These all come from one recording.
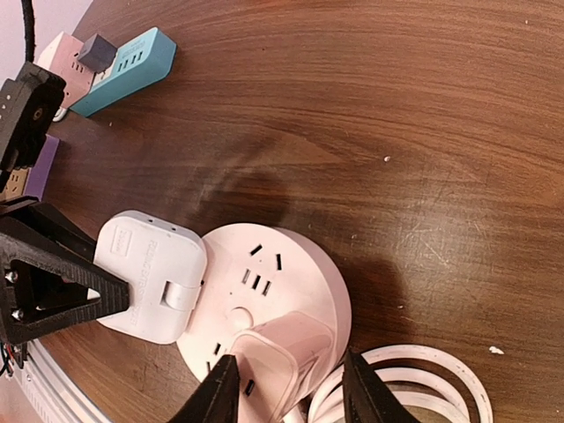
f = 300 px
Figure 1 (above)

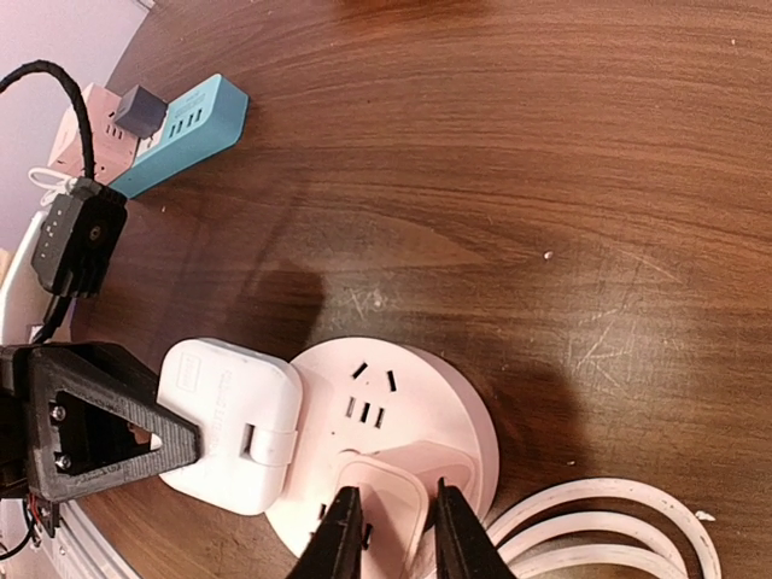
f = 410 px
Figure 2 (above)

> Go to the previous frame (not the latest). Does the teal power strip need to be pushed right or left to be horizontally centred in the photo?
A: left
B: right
B
